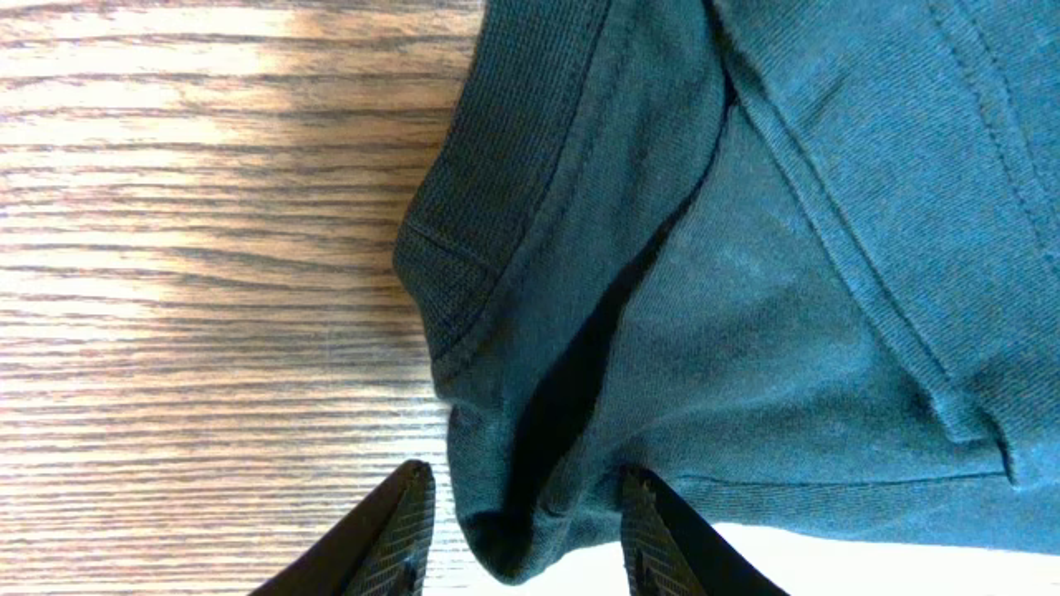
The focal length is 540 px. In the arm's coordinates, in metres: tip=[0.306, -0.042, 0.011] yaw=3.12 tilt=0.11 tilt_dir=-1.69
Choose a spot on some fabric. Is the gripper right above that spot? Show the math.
Fabric: at (726, 255)
Where the gripper would land: (526, 441)
Gap right in the image: about 0.037 m
Gap up in the image: about 0.038 m
Image right, in the arm's axes = (cos(yaw), sin(yaw)) = (cos(3.12), sin(3.12)) = (-1.000, 0.022)
Image up, in the arm's axes = (-sin(yaw), cos(yaw)) = (-0.022, -1.000)
Move = gap right * image right + gap up * image up = 0.037 * (-1.000, 0.022) + 0.038 * (-0.022, -1.000) = (-0.038, -0.037) m
Goal = tip + move = (0.306, -0.042) + (-0.038, -0.037) = (0.268, -0.079) m
Length of the move = sqrt((-0.038)^2 + (-0.037)^2) = 0.053 m
Lined up (within 0.02 m)? 0.053 >= 0.02, so no
